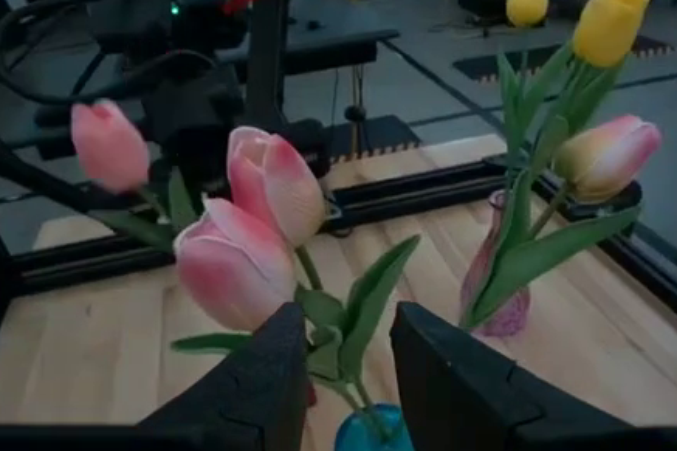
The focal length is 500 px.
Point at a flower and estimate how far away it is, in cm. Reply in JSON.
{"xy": [600, 158], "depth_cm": 22.1}
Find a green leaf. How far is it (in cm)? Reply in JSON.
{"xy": [124, 223], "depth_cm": 31.4}
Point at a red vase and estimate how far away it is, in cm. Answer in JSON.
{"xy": [507, 321], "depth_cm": 50.2}
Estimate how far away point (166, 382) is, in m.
0.501
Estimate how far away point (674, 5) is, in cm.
404.0
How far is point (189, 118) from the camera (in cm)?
34.5
